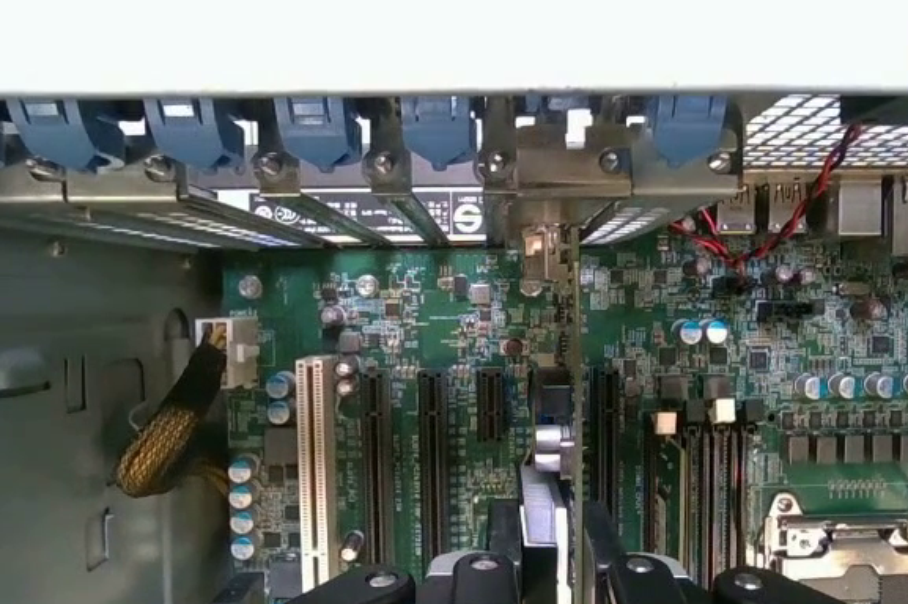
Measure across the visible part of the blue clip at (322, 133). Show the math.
Physical span ≈ 1.2 cm
Edge pixels: (282, 135), (355, 132)
Span in pixels = √((355 - 282)² + (135 - 132)²) = 73 px
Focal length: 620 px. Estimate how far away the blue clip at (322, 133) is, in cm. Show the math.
Depth = focal length × physical span / span in pixels = 620 × 1.2 / 73 = 10.2 cm
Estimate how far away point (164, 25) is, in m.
0.07
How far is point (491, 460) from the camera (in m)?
0.22
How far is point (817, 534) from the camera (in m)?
0.22
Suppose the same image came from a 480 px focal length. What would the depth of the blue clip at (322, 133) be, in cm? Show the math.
Depth = focal length × physical span / span in pixels = 480 × 1.2 / 73 = 7.9 cm
